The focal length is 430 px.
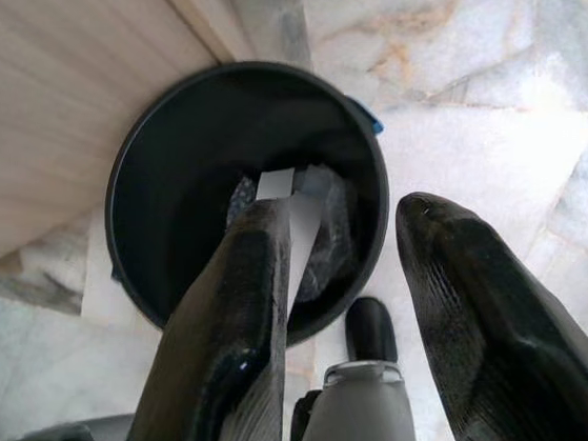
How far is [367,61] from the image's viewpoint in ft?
2.295

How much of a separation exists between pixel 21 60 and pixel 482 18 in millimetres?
642

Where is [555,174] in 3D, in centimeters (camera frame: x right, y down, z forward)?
(39.5, -7.0, 62.6)

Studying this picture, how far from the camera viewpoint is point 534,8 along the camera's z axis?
651 millimetres

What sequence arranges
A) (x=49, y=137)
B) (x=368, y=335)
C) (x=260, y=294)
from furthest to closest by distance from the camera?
(x=368, y=335) → (x=49, y=137) → (x=260, y=294)

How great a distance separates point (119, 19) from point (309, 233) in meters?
0.338

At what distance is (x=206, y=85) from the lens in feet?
1.515

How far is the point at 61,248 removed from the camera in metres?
0.814

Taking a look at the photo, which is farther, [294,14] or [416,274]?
[294,14]

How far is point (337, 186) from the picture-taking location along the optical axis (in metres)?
0.592

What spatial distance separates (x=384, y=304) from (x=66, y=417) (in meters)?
0.601

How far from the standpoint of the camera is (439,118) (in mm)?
666

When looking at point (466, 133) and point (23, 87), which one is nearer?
point (23, 87)

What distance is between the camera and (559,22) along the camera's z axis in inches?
25.30

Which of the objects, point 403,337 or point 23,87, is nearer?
point 23,87

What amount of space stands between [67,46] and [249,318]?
0.381 m

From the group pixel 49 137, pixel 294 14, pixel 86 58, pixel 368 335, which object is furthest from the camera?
pixel 294 14

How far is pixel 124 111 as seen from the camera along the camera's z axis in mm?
471

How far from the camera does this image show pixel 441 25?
0.677 m

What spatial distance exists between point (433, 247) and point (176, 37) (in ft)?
1.292

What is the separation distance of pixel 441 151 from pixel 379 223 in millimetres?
333

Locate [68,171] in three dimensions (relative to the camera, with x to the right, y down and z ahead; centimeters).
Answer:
(-28.5, -6.2, 54.6)

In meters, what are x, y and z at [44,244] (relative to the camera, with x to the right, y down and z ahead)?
(-0.473, 0.046, 0.824)
